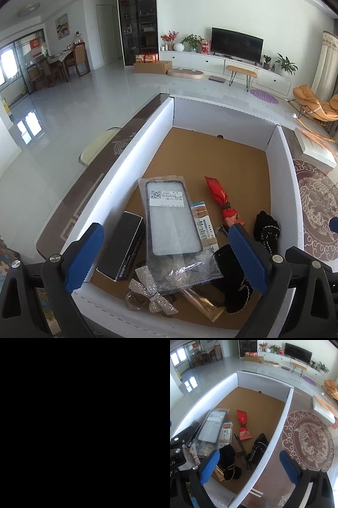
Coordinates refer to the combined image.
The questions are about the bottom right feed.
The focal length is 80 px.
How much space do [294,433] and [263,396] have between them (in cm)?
22.5

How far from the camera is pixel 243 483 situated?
19.8 cm

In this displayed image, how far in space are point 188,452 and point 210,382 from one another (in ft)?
6.418

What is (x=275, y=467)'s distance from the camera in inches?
8.89

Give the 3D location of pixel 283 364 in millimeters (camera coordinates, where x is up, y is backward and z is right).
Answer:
(1941, -1947, 981)

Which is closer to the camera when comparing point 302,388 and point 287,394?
point 287,394

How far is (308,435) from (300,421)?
7.6 cm

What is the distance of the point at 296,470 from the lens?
0.063 m

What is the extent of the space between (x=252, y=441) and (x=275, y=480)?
156 millimetres

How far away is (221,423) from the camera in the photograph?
26.2 centimetres

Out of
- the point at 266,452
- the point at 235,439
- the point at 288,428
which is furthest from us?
the point at 288,428

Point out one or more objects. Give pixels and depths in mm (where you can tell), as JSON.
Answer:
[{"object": "fish medallion", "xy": [308, 439], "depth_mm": 276}, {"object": "case", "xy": [213, 425], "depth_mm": 249}, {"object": "white flat box", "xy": [323, 408]}]

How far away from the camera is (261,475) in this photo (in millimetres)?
212

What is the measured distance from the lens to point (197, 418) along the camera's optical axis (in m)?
0.262

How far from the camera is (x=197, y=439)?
20.4 centimetres

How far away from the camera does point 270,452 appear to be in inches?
6.28

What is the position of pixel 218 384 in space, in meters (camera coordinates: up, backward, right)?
(0.178, -0.294, -0.152)

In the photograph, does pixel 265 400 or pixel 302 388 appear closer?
pixel 265 400
